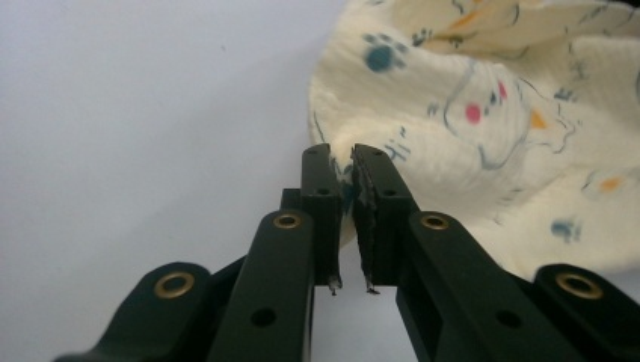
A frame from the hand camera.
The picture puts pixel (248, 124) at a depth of 18.4 centimeters.
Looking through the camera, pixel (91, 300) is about 12.6 centimeters away.
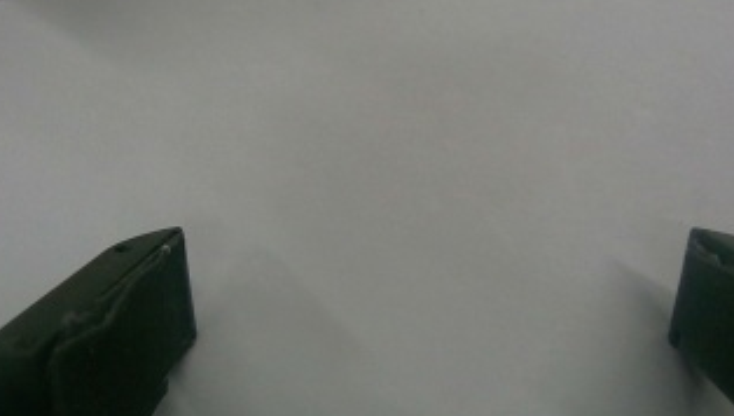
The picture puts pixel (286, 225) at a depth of 12.4 centimeters.
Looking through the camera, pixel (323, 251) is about 12.1 centimeters away.
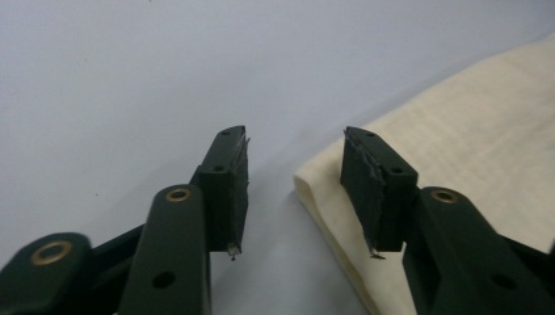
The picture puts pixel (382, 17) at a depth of 19.4 centimeters.
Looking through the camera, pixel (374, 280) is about 9.8 centimeters away.
